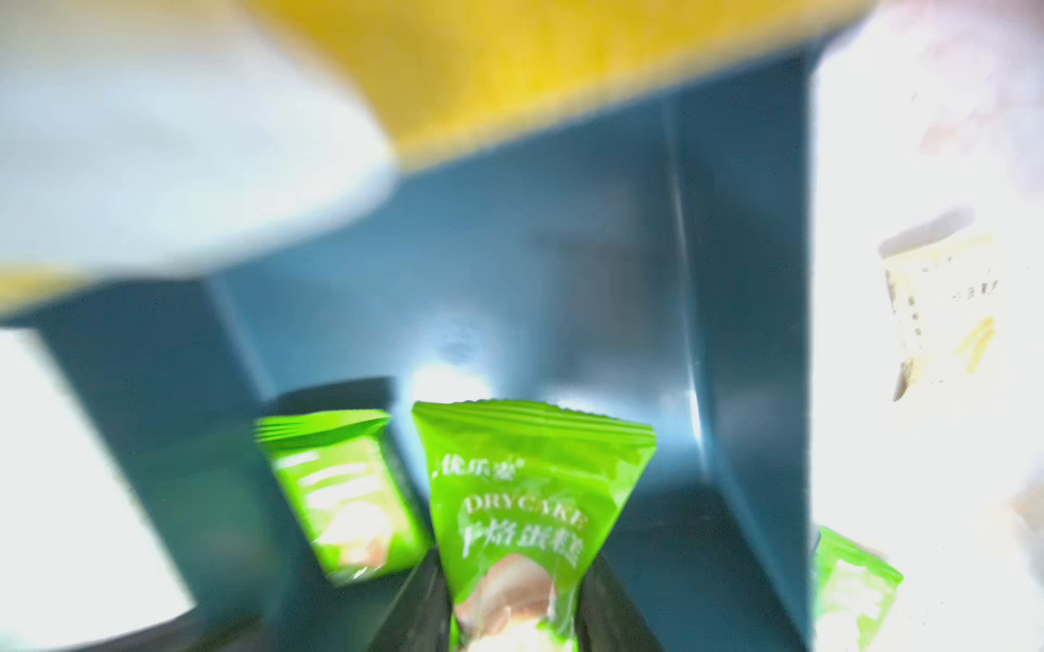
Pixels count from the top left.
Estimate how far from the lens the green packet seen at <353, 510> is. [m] 0.160 m.
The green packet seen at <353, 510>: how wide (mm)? 49 mm.
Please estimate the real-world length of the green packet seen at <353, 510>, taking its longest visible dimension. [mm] 76 mm.
